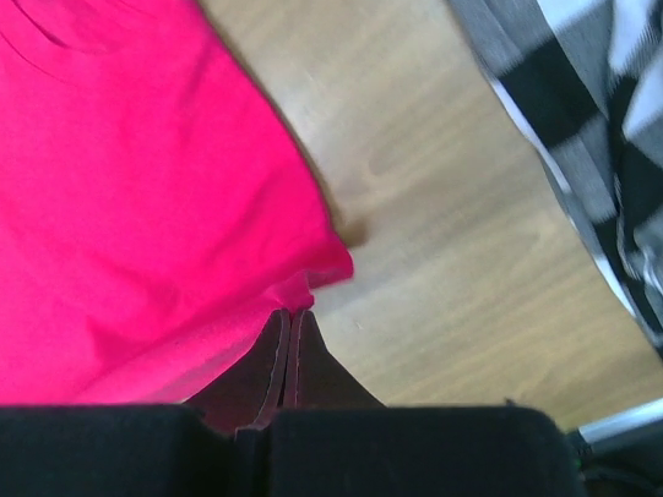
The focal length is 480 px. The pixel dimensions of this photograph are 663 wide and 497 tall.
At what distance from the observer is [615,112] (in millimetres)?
205

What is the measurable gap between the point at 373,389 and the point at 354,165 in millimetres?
144

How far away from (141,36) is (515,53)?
19.2 centimetres

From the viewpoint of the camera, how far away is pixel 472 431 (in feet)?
0.107

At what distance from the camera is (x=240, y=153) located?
27.0 centimetres

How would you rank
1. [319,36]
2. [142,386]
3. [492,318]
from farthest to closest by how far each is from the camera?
[142,386], [492,318], [319,36]

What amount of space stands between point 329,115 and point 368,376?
0.161m

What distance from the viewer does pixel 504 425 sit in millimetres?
33

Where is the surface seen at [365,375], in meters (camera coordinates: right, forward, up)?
(0.022, 0.304, -0.080)

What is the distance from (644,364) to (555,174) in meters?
0.119

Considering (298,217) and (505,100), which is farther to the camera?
(298,217)

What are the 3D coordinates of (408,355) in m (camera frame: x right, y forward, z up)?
(0.047, 0.292, -0.065)

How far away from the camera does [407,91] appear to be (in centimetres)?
24.0

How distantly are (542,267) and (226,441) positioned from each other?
0.799 ft

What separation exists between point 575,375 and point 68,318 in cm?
34.1

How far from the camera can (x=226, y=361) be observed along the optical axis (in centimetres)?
32.9

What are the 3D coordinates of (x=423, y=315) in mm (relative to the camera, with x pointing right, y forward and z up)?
(53, 280, -39)

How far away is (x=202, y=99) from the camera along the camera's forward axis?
10.37 inches

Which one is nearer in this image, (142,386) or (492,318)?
(492,318)

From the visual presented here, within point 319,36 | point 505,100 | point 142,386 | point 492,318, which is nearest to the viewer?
point 505,100

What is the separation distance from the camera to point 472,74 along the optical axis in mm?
230

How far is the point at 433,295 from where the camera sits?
274mm

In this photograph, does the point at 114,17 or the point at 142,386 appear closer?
the point at 114,17
